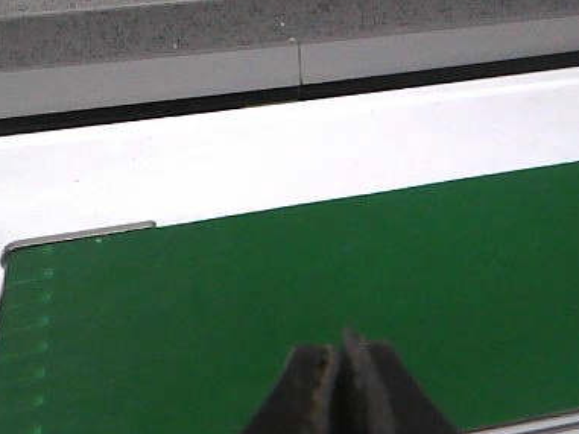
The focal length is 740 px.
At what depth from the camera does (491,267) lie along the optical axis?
368 millimetres

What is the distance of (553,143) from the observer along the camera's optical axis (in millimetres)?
535

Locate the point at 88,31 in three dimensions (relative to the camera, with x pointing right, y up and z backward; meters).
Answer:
(-0.137, 0.127, -0.522)

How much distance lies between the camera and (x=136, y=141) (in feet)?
1.85

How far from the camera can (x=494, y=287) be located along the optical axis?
1.179ft

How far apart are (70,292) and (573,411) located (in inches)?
9.52

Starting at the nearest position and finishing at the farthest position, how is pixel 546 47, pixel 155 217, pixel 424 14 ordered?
pixel 155 217 → pixel 424 14 → pixel 546 47

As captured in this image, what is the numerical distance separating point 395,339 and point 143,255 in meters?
0.14

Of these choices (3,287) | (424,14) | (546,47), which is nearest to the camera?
(3,287)

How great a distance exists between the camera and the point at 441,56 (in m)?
0.58

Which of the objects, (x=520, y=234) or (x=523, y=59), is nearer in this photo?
(x=520, y=234)

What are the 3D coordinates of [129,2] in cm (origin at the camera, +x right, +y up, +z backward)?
(-10.8, 14.6, -51.6)

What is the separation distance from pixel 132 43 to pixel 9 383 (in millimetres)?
275

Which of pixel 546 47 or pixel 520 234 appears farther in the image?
pixel 546 47

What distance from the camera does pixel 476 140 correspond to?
542mm

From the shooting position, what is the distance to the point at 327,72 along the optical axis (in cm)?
58.2

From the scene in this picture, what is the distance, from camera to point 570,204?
1.298ft

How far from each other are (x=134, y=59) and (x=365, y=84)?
0.584 ft

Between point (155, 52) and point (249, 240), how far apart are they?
213mm

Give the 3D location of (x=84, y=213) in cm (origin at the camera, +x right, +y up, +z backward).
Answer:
(-13.7, 0.3, -51.1)

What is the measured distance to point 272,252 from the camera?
386 millimetres

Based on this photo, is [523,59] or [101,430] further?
[523,59]
